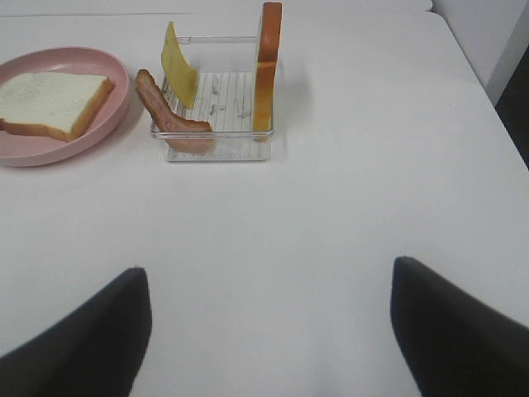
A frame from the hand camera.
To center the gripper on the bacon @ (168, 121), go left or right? The bacon @ (168, 121)? left.
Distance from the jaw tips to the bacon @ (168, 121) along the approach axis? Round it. Around 35 centimetres forward.
